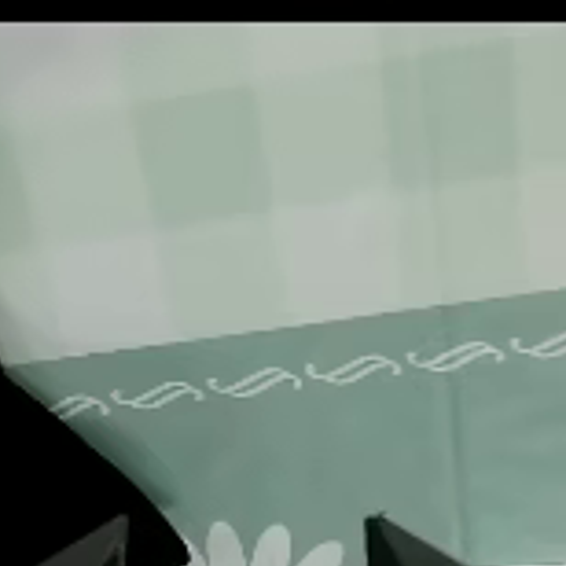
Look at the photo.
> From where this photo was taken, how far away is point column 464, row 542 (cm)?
32.6
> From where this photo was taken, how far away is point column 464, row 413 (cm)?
31.3
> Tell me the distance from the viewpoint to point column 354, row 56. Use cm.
28.1
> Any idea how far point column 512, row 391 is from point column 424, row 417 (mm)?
33
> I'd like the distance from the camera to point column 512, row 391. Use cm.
31.1
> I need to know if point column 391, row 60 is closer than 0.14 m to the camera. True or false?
false
